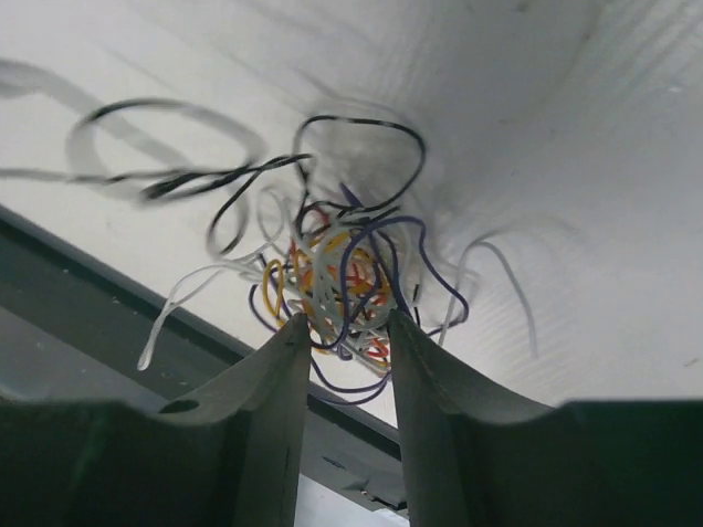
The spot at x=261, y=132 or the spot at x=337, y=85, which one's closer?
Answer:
Should be the spot at x=337, y=85.
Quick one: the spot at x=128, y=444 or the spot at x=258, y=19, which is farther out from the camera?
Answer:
The spot at x=258, y=19 is the farther one.
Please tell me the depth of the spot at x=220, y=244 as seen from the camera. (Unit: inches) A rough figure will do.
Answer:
Maybe 8 inches.
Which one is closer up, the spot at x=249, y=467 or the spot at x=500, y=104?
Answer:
Going with the spot at x=249, y=467.
